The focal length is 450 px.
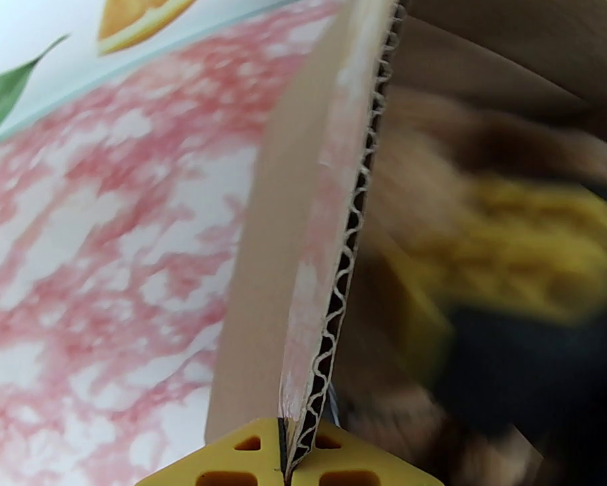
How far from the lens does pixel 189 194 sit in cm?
41.8

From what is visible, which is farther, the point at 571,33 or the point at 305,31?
the point at 305,31

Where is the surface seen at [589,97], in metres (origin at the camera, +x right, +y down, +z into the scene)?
(0.135, -0.065, 0.170)

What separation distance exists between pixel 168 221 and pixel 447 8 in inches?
12.91

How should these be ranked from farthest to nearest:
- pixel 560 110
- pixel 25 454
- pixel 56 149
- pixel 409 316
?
pixel 56 149 → pixel 25 454 → pixel 560 110 → pixel 409 316

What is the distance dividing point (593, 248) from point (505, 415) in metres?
0.042

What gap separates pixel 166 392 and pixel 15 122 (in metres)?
0.404

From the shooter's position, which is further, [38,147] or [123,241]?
[38,147]

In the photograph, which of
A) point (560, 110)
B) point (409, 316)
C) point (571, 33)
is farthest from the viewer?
point (560, 110)

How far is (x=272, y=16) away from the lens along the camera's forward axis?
1.608ft

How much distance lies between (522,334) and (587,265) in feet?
0.066

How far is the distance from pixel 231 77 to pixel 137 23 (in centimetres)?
14.0

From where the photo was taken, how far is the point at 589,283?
0.242 feet

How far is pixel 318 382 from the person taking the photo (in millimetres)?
72

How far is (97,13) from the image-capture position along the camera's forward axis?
16.37 inches

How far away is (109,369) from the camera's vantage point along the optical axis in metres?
0.366

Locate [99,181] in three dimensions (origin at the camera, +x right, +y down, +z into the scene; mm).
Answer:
(-210, -61, 430)

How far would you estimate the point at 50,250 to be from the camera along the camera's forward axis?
0.408 m

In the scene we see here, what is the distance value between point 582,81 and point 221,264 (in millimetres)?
316

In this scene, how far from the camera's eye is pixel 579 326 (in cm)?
6.9

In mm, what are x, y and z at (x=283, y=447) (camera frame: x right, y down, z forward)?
(-3, 37, 76)

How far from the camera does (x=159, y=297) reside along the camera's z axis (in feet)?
1.268
